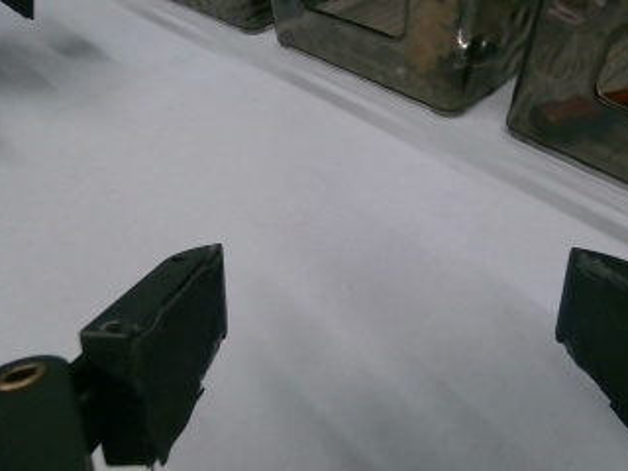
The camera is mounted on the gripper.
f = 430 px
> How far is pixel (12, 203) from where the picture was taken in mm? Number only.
208
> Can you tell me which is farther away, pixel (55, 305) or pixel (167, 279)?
pixel (55, 305)
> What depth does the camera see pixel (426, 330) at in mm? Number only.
139
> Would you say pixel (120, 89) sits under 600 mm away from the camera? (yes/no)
yes
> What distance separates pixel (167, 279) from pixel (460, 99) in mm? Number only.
183
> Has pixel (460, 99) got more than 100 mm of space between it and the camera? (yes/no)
yes
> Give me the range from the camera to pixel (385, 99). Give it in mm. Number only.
235
